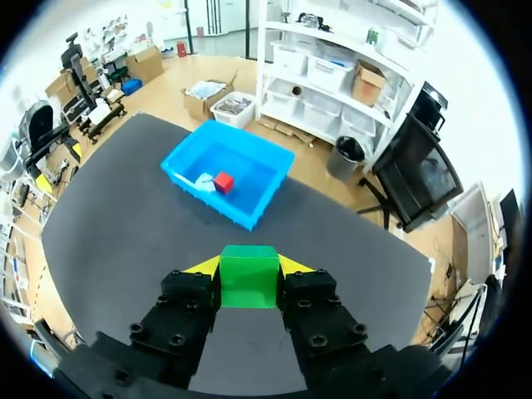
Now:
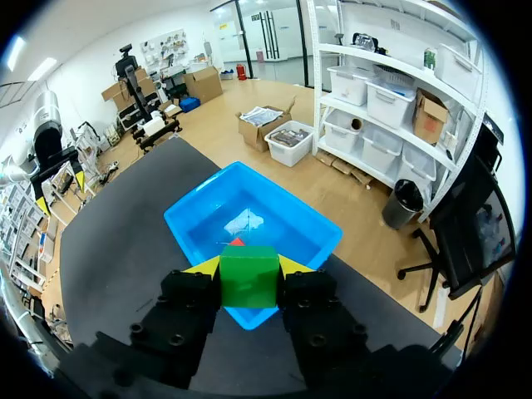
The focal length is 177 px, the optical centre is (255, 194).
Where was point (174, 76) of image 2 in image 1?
[115, 61]
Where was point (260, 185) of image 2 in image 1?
[231, 136]
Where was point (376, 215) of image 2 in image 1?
[322, 169]
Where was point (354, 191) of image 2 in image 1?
[298, 150]
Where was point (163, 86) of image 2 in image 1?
[105, 72]
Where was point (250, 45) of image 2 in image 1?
[192, 22]
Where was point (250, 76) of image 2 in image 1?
[190, 52]
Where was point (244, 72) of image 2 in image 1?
[185, 49]
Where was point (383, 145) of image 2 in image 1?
[323, 107]
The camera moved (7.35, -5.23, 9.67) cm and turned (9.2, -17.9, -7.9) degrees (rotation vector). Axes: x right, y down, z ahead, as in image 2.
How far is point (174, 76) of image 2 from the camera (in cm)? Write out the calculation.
In image 1: (115, 61)
Lens distortion: too large to triangulate
Depth by eye ≈ 261.3 cm
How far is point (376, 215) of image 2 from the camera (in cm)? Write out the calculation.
In image 1: (322, 169)
Lens distortion: too large to triangulate
Depth by eye ≈ 101.5 cm
